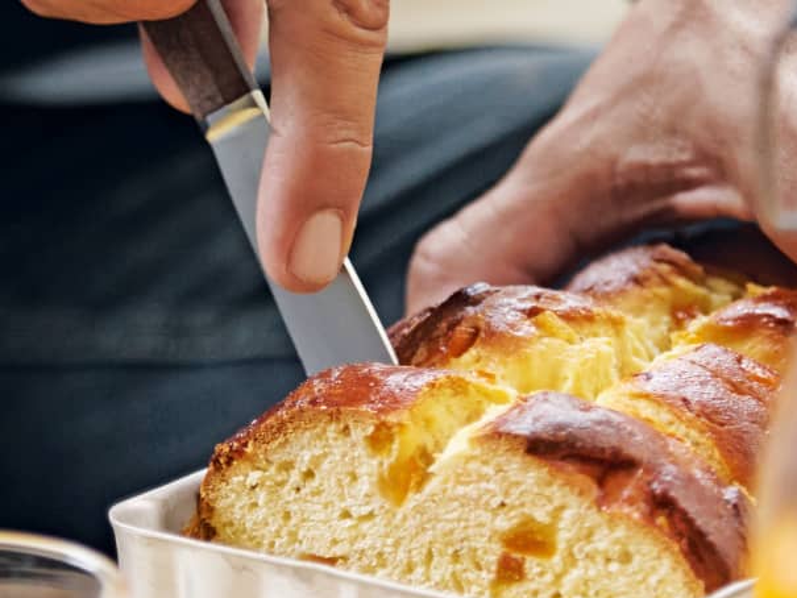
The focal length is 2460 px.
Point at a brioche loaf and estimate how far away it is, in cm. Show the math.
Location: (531, 447)
Edges: (199, 515), (773, 394)
Size in the image = √((773 − 199)² + (515 − 394)²) = 587 px
True size ≈ 11.5 cm
Distance from the camera = focal length × true size ÷ size in the image = 2460 × 11.5 ÷ 587 = 48.2 cm
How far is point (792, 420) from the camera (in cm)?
36.5
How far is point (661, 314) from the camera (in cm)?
59.9
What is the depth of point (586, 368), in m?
0.522
